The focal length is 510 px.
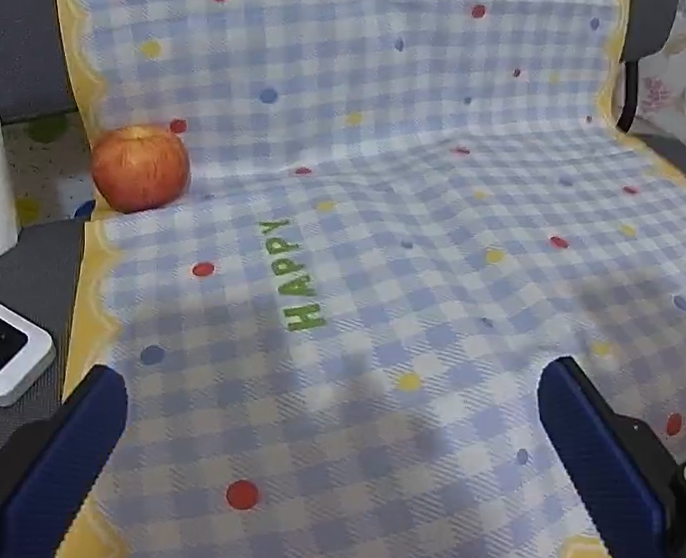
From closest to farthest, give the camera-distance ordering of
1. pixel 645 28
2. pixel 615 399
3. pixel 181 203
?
pixel 615 399 < pixel 181 203 < pixel 645 28

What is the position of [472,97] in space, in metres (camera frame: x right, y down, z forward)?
(0.135, -0.186, 0.497)

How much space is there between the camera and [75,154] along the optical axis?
21.02 inches

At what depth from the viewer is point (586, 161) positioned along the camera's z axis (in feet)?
1.58

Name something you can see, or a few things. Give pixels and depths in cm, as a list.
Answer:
- blue checked cloth (375, 167): 46.7 cm
- red apple (142, 168): 36.9 cm

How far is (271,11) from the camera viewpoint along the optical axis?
14.50 inches

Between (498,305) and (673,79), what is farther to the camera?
(673,79)

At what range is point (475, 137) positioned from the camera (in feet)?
1.66

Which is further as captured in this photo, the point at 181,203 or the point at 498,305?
the point at 181,203

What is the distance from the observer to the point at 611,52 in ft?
1.65

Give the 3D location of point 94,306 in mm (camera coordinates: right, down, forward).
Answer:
(-166, 21, 318)

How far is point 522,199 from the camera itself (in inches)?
16.14

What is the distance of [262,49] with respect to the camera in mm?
387

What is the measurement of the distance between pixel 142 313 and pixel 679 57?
75.4cm

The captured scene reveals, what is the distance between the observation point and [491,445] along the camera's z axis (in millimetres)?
244

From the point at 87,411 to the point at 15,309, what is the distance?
0.928 feet

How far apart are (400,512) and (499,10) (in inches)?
17.52

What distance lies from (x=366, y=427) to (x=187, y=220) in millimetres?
221
